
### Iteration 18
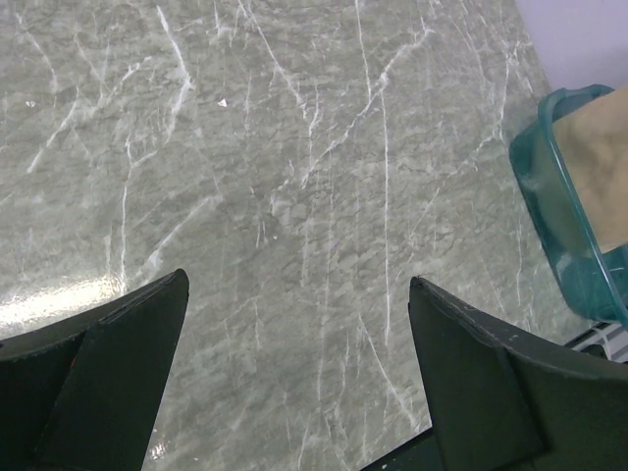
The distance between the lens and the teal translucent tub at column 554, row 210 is 0.538 metres.
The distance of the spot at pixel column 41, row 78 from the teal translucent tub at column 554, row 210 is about 0.633 metres.
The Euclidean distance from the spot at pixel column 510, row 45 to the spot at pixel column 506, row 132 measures 0.184 metres.

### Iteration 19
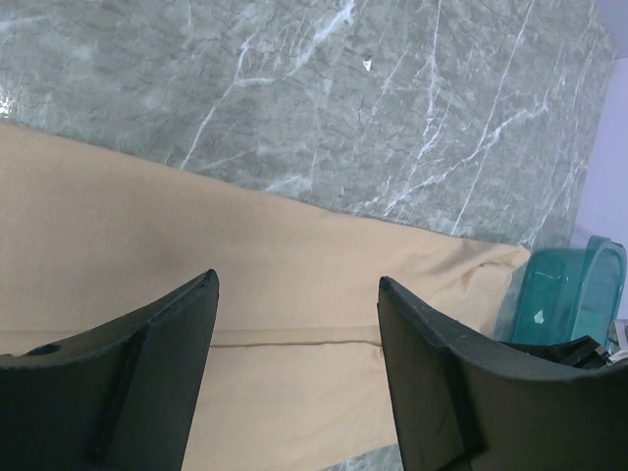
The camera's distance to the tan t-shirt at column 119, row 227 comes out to 0.209 metres.
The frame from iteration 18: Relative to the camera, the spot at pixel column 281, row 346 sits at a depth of 0.386 metres.
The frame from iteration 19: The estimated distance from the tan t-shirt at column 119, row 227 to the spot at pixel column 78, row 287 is 0.037 metres.

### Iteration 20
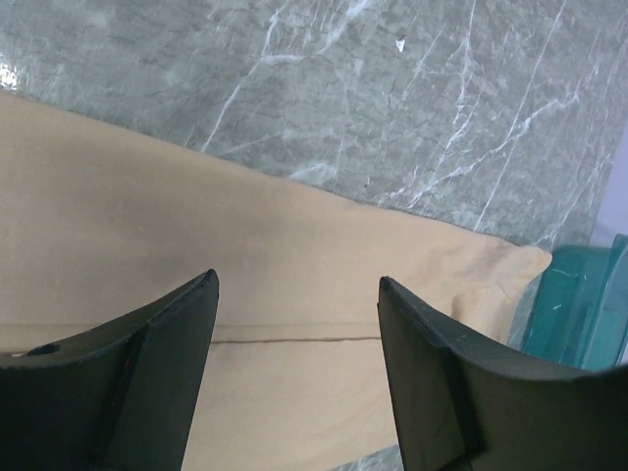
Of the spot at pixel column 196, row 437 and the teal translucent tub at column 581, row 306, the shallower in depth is the spot at pixel column 196, row 437.
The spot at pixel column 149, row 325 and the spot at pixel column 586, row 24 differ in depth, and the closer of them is the spot at pixel column 149, row 325.
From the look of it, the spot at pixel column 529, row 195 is 0.477 metres from the camera.

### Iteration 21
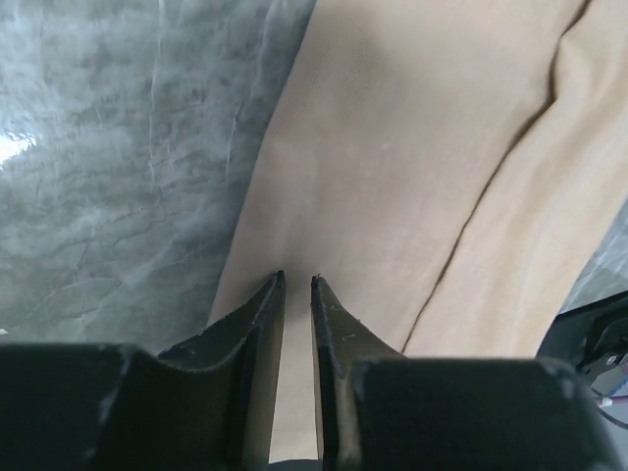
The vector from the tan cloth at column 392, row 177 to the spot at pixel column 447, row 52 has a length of 0.048 metres.
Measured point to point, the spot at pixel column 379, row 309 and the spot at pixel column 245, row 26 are 0.130 metres apart.
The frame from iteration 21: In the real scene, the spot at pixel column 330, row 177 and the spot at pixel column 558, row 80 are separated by 0.112 metres, point to point.

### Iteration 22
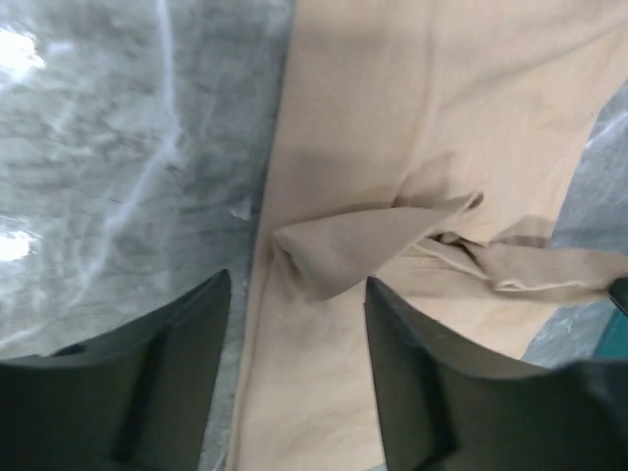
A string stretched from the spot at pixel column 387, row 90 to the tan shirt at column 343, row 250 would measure 0.073 metres.
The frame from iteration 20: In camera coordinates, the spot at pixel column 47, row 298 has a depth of 0.177 metres.
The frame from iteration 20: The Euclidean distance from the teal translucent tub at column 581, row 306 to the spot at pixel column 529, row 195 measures 0.180 metres.
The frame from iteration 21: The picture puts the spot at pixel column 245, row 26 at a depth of 0.107 metres.
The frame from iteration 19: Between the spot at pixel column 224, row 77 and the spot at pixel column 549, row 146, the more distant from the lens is the spot at pixel column 549, row 146.
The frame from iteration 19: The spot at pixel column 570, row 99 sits 0.587 metres from the camera.
